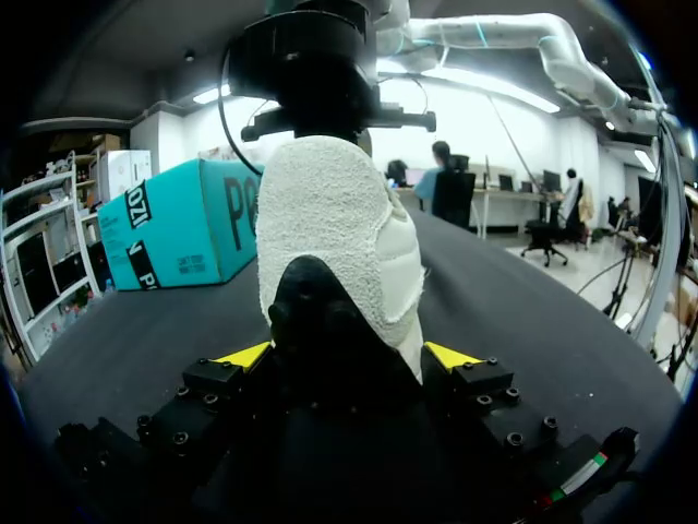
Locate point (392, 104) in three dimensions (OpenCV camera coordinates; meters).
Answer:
(0.031, -0.121, 0.137)

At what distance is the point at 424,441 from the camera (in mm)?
77

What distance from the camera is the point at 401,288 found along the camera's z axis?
0.090 m

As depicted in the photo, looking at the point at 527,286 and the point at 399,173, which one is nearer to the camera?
the point at 527,286

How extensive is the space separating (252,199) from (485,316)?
36.6 cm

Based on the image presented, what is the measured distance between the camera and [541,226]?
200.8cm

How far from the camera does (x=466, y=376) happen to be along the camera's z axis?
65 mm

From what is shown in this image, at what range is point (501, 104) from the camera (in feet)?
7.957

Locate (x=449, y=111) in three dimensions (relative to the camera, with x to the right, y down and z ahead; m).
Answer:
(1.457, -2.270, 2.557)

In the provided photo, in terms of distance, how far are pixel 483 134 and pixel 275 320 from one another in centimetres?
389.2

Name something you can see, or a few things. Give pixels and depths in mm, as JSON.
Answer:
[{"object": "sneaker", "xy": [337, 218], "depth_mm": 81}]

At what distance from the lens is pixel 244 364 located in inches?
3.16

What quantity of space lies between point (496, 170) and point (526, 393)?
3.866m

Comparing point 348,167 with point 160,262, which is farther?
point 160,262

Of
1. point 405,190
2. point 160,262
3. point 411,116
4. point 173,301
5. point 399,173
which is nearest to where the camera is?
point 411,116

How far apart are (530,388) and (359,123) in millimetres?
201

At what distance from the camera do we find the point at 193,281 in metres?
0.255

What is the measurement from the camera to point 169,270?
0.248 m
